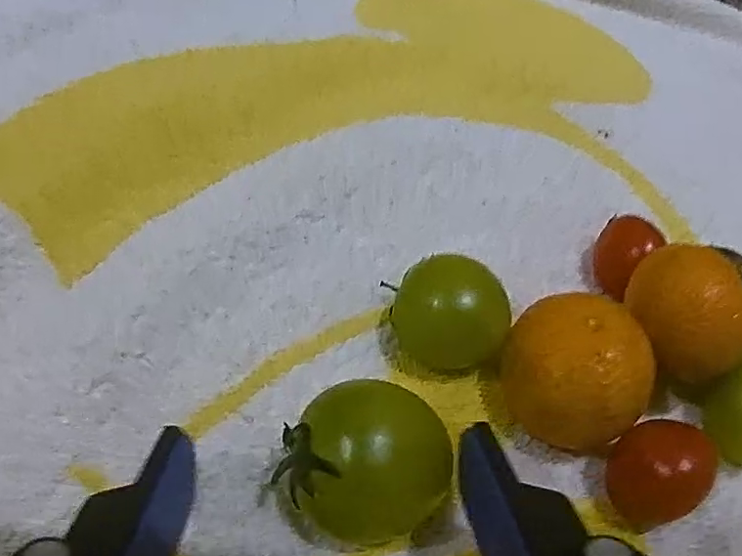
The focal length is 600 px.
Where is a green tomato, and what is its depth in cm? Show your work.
Pixel: (368, 456)
Edge pixels: (309, 517), (426, 404)
Size in pixels = sqrt((426 - 309)^2 + (517 - 404)^2) = 163 px
Physical size ≈ 3.3 cm
Depth = focal length * physical size / size in pixels = 600 * 3.3 / 163 = 12.1 cm
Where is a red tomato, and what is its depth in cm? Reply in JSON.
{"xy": [661, 469], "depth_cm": 11.8}
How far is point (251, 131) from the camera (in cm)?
20.2
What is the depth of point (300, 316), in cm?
16.1
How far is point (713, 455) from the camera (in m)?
0.120
